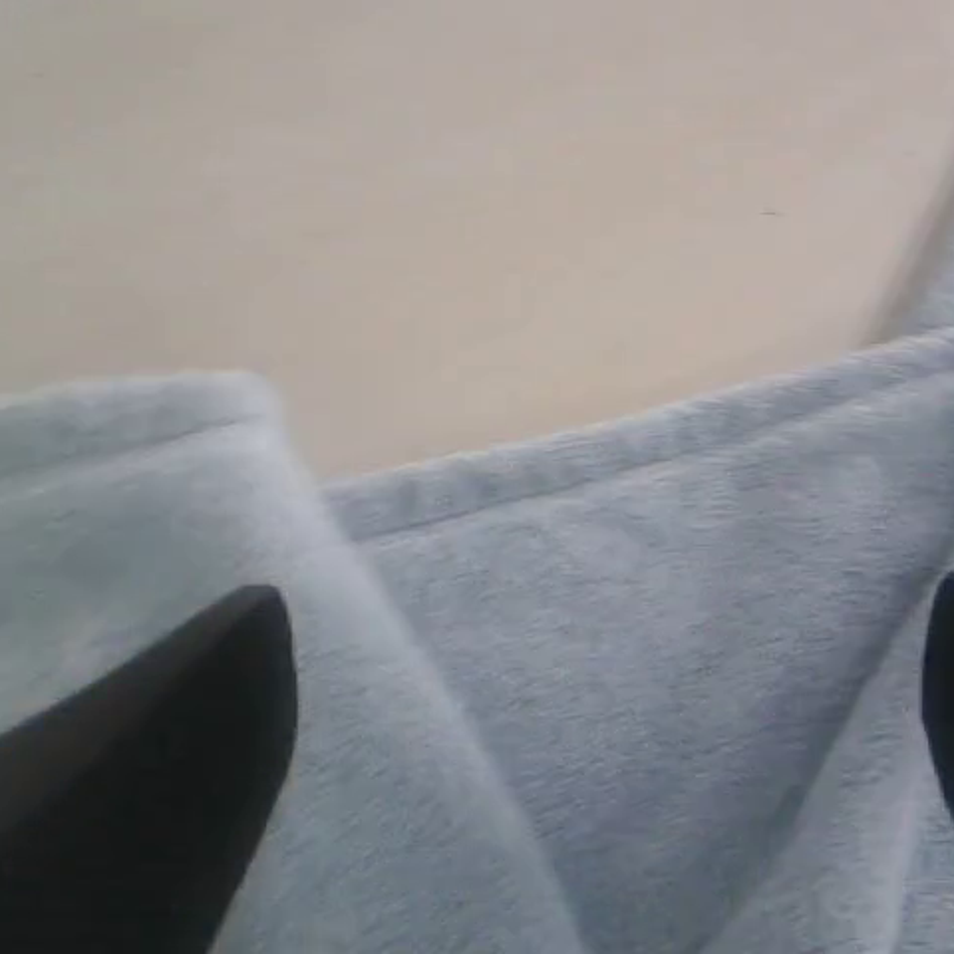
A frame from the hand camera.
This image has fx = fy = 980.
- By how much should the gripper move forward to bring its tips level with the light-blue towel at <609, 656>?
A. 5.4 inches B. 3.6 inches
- A
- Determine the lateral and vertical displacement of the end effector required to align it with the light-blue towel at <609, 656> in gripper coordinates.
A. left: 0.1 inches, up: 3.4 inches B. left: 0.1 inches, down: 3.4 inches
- B
